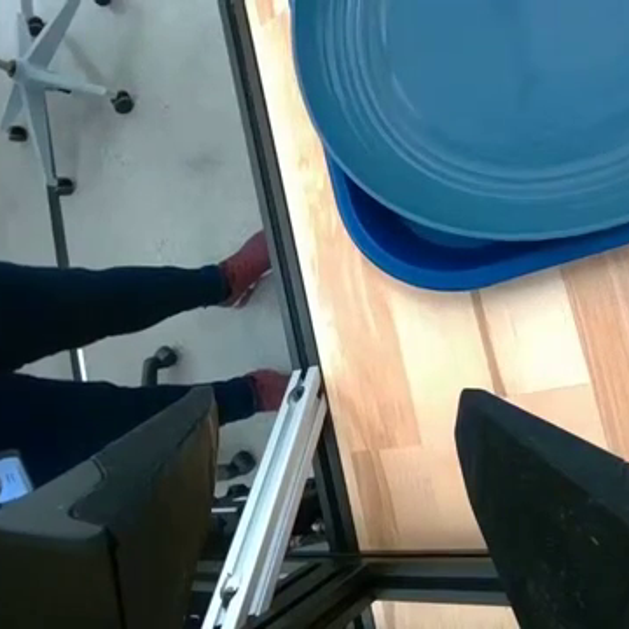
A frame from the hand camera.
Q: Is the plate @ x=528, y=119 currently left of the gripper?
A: no
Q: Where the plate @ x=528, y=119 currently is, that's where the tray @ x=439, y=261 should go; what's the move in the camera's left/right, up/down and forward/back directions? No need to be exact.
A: right by 4 cm, then up by 7 cm, then back by 2 cm
